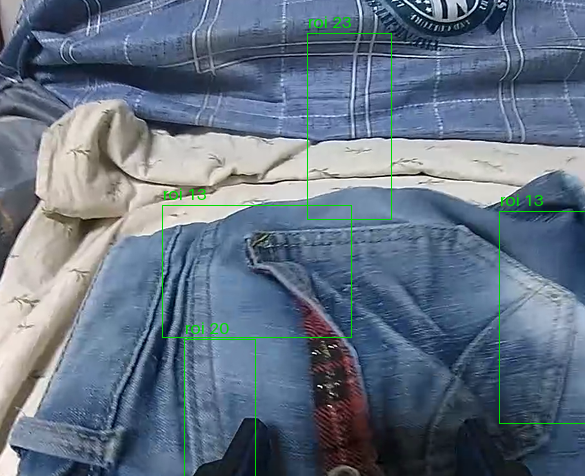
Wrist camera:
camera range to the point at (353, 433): 11.0 centimeters
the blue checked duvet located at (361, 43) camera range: 36.3 centimeters
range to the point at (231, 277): 16.6 centimeters
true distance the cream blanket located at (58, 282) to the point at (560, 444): 30.0 centimeters
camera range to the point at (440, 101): 36.6 centimeters
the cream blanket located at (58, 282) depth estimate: 24.7 centimeters
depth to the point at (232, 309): 15.3 centimeters
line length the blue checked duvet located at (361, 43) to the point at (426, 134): 11.4 centimeters
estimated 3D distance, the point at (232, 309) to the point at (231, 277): 1.7 centimeters
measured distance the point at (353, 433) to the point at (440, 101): 35.0 centimeters
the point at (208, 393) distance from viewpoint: 12.8 centimeters
